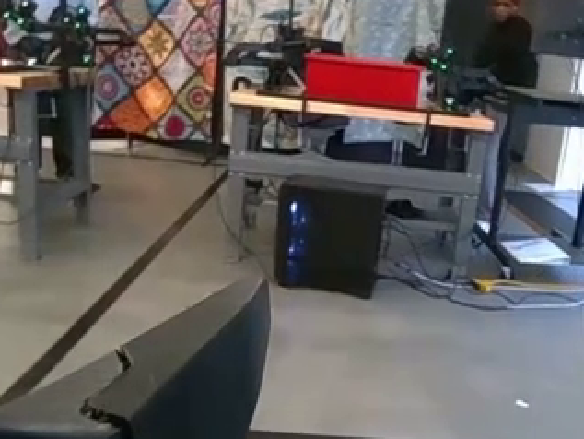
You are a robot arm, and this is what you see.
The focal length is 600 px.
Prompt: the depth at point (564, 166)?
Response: 493.6 centimetres

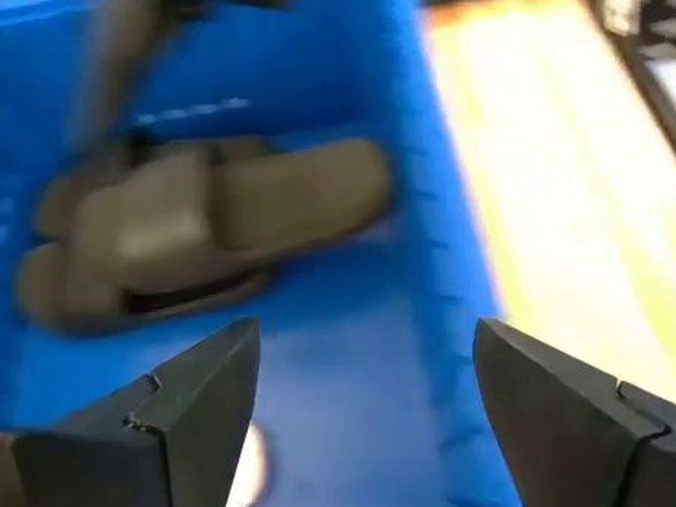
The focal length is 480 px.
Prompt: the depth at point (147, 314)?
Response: 43.4 centimetres

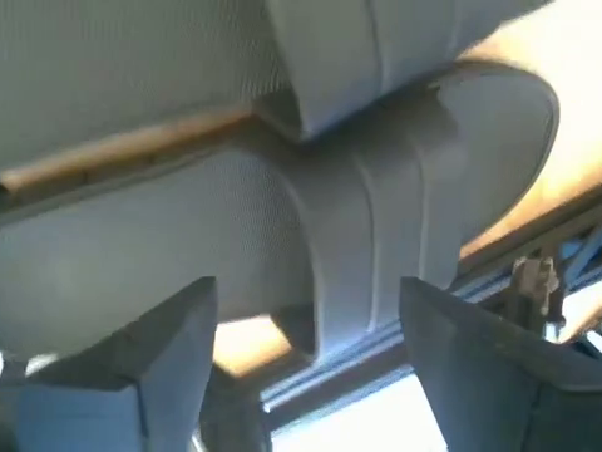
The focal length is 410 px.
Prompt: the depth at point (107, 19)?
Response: 12.2 centimetres

